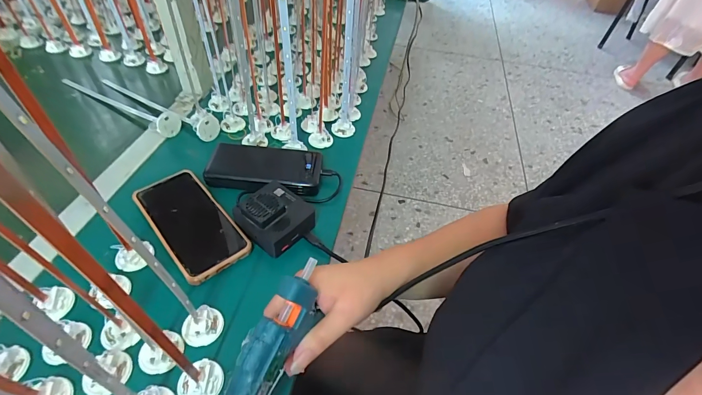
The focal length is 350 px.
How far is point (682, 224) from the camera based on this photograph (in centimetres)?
17.5

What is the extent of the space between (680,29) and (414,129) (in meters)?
1.579

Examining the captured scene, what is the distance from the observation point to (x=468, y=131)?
1.827m

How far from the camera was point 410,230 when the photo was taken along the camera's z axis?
1.364m

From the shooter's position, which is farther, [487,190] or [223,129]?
[487,190]

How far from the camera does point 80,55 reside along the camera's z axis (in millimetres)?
696

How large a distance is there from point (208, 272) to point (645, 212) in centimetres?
38.0

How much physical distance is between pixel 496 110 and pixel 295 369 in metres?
1.994

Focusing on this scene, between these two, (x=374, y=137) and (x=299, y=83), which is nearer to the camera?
(x=299, y=83)

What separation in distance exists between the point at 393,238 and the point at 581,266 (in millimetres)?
1151

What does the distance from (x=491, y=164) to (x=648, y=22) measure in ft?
4.504

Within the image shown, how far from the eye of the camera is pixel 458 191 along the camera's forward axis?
1530 millimetres

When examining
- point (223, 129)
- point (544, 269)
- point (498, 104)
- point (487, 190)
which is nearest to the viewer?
point (544, 269)

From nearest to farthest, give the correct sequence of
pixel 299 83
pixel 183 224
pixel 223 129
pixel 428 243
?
pixel 428 243 < pixel 183 224 < pixel 223 129 < pixel 299 83

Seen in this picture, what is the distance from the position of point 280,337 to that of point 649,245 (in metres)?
0.244

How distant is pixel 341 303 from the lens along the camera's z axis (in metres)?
0.313

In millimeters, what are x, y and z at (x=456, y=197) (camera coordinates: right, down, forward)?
(450, -1, 1504)

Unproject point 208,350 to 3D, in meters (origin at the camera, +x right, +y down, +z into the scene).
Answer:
(-0.141, 0.151, 0.347)

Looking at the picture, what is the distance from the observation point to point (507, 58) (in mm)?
2315

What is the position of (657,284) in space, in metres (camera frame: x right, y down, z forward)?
(0.146, 0.042, 0.167)

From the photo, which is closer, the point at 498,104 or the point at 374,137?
the point at 374,137

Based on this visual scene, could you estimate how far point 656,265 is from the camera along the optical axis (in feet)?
0.567

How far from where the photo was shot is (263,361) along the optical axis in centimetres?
26.5
